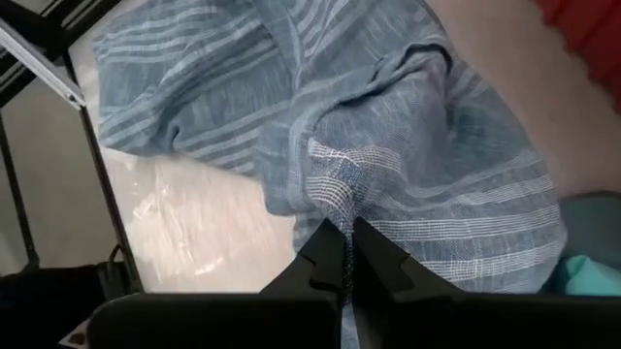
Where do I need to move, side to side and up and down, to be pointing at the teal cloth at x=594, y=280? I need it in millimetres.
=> right 162 mm; down 71 mm
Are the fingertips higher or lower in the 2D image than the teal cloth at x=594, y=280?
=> higher
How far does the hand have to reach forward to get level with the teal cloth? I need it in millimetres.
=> 61 mm
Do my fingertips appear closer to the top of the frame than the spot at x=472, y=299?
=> yes
